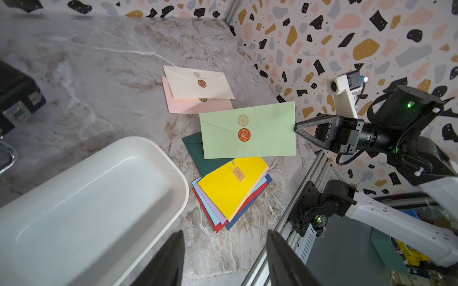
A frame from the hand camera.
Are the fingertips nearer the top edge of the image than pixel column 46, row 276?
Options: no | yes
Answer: yes
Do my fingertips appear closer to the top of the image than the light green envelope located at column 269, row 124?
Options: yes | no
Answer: no
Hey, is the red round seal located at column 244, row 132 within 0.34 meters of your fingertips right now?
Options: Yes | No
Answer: Yes
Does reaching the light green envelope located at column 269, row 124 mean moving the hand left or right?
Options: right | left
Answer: right
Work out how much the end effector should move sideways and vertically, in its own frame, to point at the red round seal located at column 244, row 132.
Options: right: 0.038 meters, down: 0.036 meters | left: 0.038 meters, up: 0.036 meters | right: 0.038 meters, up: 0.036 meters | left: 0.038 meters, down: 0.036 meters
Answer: right: 0.038 meters, down: 0.036 meters
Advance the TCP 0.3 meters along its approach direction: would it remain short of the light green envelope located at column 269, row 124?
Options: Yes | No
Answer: No
